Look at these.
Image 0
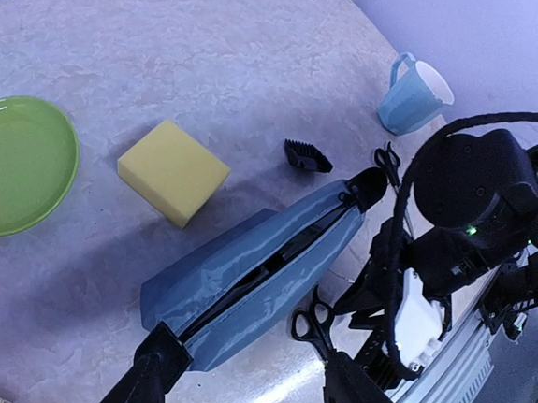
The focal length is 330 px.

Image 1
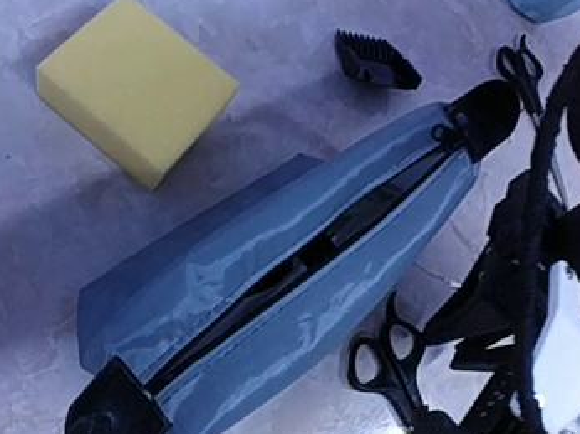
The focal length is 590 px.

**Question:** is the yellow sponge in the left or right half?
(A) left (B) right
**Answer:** (A)

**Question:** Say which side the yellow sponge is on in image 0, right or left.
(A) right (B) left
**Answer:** (B)

